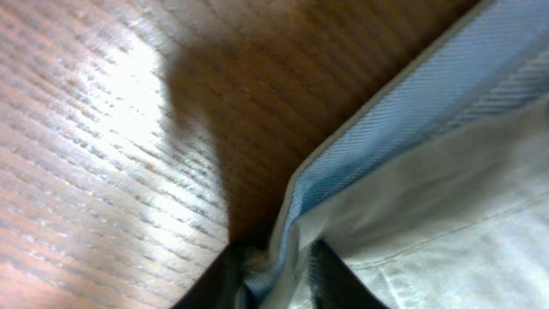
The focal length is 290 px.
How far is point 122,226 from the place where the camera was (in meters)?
0.087

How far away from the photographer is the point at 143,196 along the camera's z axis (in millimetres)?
82

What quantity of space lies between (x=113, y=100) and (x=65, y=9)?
0.063 ft

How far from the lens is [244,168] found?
3.13 inches

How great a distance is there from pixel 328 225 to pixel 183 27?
0.064 meters

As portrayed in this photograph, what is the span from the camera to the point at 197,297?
2.46 inches

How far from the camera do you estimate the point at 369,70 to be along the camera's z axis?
0.066 m

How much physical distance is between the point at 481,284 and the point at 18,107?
0.509 ft

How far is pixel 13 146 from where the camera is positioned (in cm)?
7.1

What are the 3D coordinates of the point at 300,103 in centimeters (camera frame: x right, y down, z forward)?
(0.6, -1.2, 7.1)

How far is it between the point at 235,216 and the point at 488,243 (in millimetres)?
86

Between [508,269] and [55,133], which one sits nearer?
[55,133]

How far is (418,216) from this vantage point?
90 millimetres

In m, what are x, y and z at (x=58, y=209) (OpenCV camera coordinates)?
(-0.061, 0.016, 0.082)

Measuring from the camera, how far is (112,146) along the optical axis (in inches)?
2.88

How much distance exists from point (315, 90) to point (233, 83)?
19 mm

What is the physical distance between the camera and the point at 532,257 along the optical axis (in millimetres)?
102

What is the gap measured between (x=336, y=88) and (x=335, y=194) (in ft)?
0.099

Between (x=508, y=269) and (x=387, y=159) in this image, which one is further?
(x=508, y=269)

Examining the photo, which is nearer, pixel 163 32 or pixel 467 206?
pixel 163 32

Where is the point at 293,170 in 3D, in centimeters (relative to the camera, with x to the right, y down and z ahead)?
(0.5, 0.4, 8.0)
